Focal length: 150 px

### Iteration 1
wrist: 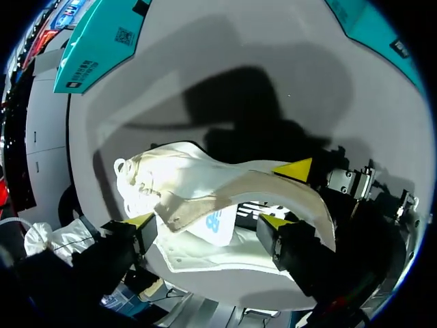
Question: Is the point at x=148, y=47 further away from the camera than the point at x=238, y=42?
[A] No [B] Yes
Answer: [B]


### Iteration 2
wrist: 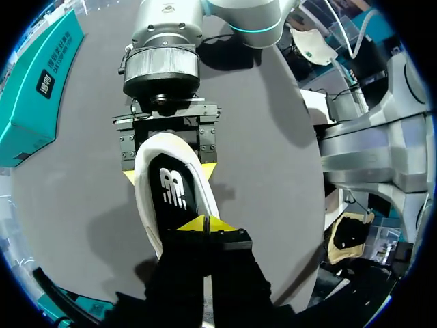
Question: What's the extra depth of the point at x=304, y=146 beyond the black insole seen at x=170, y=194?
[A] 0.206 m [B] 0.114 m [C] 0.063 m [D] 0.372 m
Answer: [B]

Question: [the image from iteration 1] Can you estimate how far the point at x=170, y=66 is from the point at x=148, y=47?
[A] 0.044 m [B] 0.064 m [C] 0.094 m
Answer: [C]


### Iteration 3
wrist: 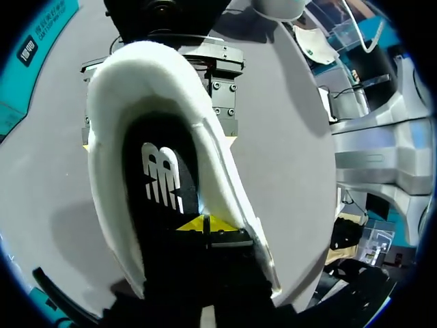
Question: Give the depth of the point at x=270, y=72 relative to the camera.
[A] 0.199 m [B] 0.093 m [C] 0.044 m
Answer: [A]

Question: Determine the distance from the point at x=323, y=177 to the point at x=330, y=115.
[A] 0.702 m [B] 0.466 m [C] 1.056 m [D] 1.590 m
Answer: [A]


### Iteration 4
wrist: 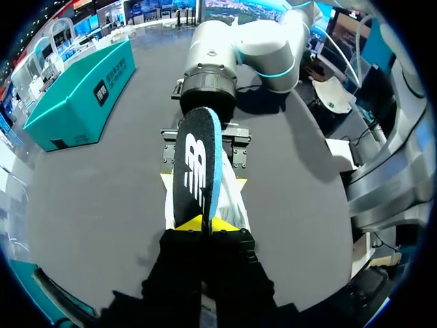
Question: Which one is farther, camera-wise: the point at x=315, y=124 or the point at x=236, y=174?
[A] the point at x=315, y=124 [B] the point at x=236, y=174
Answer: [A]

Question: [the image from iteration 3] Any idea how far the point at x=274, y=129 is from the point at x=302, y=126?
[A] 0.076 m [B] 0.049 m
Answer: [A]

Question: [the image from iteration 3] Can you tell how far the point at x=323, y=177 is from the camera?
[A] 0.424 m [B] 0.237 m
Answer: [B]

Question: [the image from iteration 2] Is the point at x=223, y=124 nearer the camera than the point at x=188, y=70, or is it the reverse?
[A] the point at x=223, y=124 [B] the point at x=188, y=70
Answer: [B]

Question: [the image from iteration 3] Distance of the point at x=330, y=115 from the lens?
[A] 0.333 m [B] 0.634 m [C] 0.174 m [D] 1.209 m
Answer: [B]

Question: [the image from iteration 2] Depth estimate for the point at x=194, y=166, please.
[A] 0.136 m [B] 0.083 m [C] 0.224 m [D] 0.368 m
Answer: [A]

